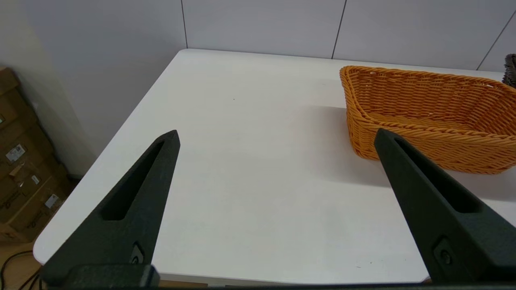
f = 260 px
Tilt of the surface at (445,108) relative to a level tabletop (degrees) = 78
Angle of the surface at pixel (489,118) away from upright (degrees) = 9
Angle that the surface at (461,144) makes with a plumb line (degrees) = 23
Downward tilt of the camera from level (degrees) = 41
